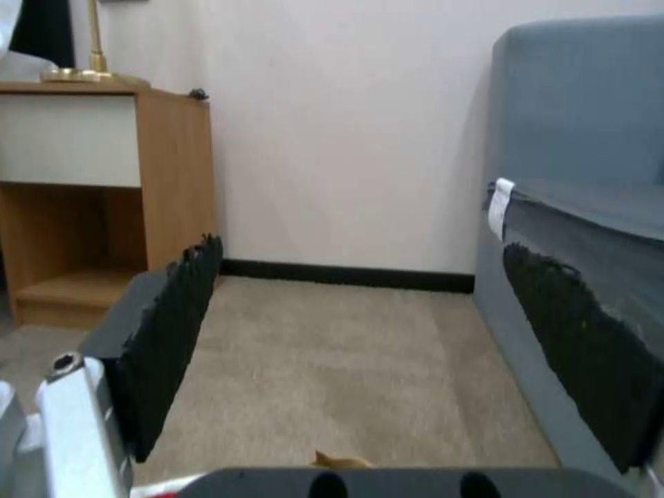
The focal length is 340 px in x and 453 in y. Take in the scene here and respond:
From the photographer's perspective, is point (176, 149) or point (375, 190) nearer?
point (176, 149)

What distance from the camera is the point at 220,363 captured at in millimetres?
736

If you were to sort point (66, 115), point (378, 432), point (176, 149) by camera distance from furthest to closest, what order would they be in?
point (176, 149), point (66, 115), point (378, 432)

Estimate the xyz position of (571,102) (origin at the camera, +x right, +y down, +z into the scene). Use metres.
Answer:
(0.579, -0.269, 0.804)

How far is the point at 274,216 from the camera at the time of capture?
112.9cm

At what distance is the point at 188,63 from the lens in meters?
1.093

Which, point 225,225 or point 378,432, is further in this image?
point 225,225

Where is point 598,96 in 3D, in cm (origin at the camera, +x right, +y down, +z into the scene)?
(63.4, -27.5, 79.1)

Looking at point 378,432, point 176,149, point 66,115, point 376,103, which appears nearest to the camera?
point 378,432

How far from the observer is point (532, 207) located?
1.909ft

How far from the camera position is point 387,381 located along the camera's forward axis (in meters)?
0.698

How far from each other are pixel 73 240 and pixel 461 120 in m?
1.184

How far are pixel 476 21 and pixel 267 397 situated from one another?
940mm

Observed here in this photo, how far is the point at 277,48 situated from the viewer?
3.437ft

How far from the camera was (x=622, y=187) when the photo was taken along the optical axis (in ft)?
2.128

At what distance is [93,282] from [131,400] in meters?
1.036

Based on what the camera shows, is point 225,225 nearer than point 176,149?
No

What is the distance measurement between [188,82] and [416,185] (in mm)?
783

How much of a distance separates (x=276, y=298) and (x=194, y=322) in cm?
93.7

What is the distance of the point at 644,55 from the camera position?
0.768 meters

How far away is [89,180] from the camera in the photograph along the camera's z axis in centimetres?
75.8

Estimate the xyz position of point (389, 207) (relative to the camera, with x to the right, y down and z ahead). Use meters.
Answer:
(0.183, -0.104, 1.074)

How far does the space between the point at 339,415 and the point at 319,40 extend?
82.3cm
